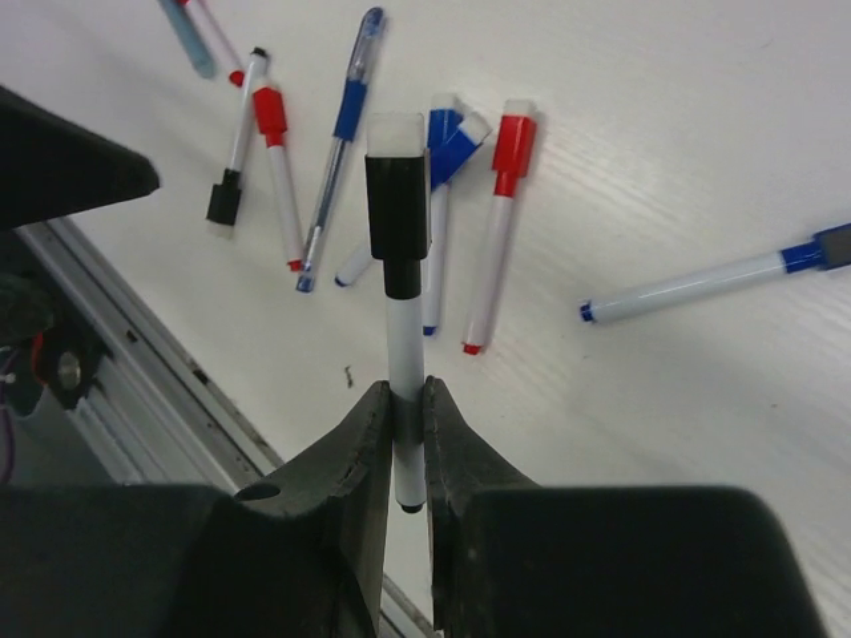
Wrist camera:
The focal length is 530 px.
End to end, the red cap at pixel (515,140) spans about 0.041 m.
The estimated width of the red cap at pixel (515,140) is 0.015 m.
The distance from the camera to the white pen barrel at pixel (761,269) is 0.182 m.
